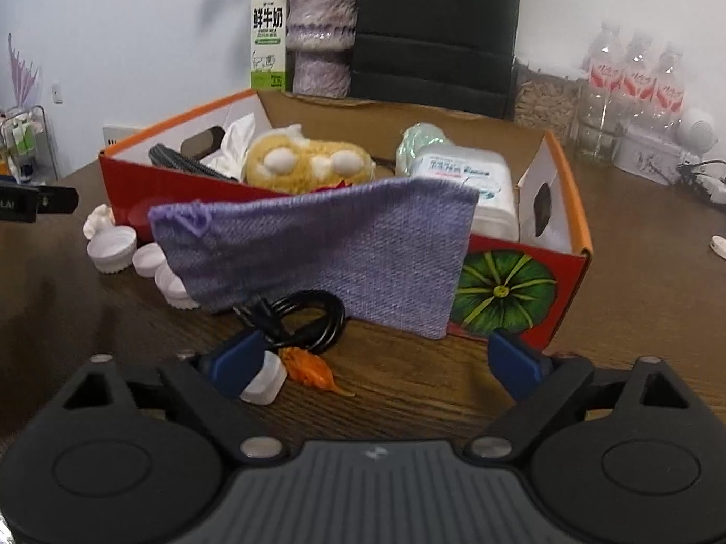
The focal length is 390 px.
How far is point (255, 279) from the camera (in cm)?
19.5
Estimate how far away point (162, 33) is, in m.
0.83
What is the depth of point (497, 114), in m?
0.56
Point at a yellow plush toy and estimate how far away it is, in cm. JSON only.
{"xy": [285, 162], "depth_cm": 28.4}
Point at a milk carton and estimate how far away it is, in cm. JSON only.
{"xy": [267, 58], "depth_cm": 66.4}
